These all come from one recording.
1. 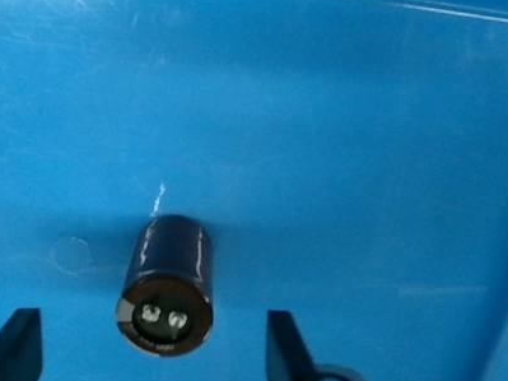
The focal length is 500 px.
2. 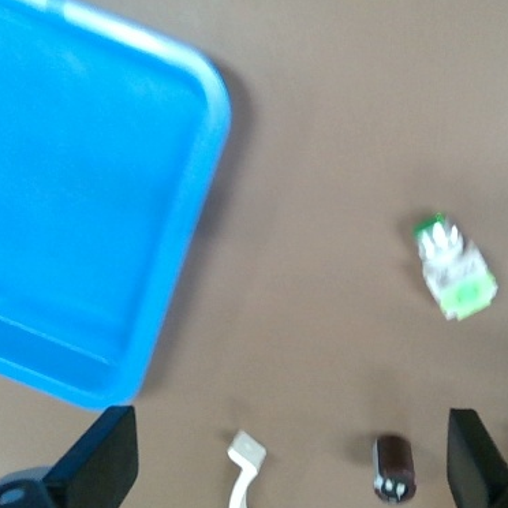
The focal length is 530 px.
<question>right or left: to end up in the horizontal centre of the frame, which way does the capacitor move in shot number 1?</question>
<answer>Right</answer>
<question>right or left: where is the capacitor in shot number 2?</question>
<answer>Right</answer>
